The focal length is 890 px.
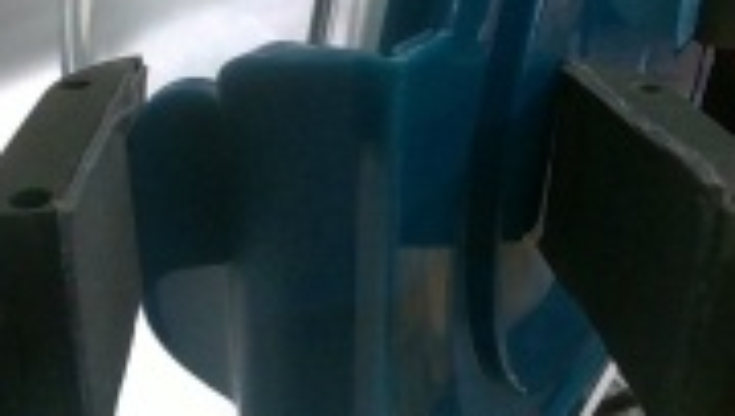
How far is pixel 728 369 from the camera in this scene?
8.8cm

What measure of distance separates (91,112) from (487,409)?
0.237 feet

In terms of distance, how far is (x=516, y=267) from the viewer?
122 millimetres

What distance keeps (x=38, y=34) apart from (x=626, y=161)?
0.969 ft

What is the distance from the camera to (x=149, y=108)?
0.329 feet

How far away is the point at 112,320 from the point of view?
9.1 centimetres

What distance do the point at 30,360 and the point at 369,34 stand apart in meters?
0.048

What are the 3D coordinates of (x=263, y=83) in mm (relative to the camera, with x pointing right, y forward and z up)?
(-11, 92, 13)

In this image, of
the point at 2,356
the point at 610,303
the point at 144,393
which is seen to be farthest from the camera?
the point at 144,393

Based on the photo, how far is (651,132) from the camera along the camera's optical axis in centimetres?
9.4

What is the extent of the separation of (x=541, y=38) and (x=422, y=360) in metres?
0.041

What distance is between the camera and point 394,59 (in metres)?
0.089

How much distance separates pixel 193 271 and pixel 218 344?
0.014 m

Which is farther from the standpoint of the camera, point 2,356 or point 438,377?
point 438,377

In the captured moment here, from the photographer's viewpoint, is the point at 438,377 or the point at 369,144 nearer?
the point at 369,144

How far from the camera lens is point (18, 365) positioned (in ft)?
0.263

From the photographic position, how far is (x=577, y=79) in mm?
108

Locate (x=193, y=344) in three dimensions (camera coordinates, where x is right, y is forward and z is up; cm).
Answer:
(-2.5, 12.4, -1.9)

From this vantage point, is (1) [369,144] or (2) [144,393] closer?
(1) [369,144]

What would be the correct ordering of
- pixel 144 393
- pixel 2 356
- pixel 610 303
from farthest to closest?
pixel 144 393
pixel 610 303
pixel 2 356

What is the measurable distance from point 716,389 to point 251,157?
2.04 inches

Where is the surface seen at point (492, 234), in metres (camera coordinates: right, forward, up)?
(0.015, 0.110, -0.003)

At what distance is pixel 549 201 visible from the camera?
0.120 meters
